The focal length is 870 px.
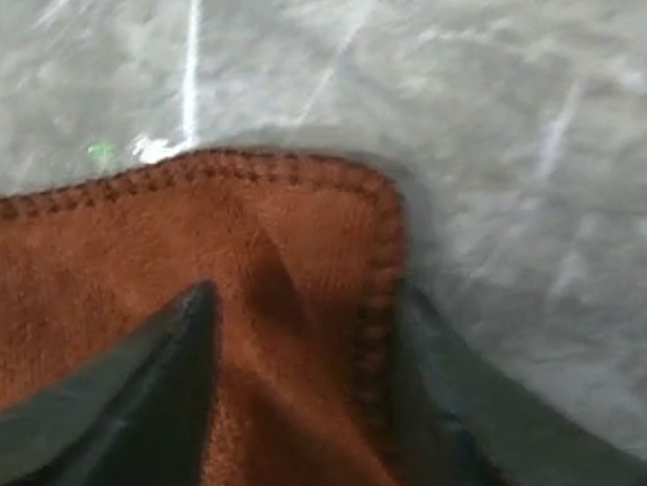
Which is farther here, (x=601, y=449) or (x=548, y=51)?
(x=548, y=51)

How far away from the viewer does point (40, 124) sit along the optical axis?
6.65 inches

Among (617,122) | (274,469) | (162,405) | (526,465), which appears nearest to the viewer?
(526,465)

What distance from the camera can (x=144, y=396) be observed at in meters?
0.098

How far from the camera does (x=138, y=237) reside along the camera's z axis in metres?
0.161

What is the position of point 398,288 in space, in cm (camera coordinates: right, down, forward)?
(1.2, 0.7, 14.4)

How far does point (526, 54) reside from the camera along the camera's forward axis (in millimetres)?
131

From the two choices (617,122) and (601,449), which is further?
(617,122)

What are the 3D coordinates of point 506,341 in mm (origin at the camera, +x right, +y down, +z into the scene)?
(31, 16, 147)

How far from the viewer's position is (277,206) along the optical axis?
149 mm

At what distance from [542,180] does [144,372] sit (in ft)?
0.226

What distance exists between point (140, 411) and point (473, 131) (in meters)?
0.070

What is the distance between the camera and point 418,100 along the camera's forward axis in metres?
0.140

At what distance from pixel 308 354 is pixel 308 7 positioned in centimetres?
5.9

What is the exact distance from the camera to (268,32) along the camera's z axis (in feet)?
0.477

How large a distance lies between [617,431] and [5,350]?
0.113 m

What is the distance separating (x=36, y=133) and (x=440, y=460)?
115 millimetres

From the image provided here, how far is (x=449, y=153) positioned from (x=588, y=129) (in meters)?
0.022

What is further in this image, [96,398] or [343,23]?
[343,23]

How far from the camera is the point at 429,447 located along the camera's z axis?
101mm

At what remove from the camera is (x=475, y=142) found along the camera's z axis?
138mm

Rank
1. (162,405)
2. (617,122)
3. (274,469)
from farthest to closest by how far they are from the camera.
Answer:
1. (274,469)
2. (617,122)
3. (162,405)

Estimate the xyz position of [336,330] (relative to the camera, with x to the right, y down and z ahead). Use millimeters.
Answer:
(2, 15, 151)
